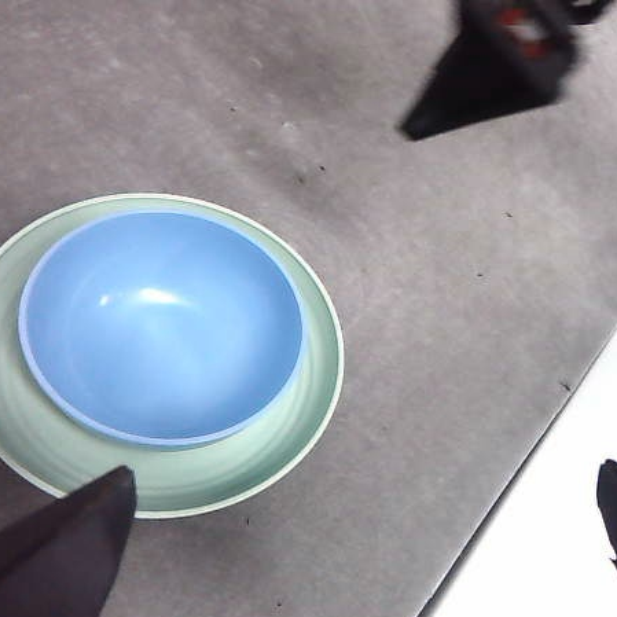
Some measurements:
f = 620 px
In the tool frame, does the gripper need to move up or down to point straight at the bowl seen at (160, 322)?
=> down
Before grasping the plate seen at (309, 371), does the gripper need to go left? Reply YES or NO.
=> YES
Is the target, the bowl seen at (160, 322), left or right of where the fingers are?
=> left
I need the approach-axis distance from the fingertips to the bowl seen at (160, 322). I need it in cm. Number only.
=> 24.0
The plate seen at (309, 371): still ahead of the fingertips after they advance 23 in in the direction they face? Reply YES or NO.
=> NO
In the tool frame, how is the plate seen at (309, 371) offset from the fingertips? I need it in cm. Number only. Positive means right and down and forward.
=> (-3.7, 8.5, 24.0)
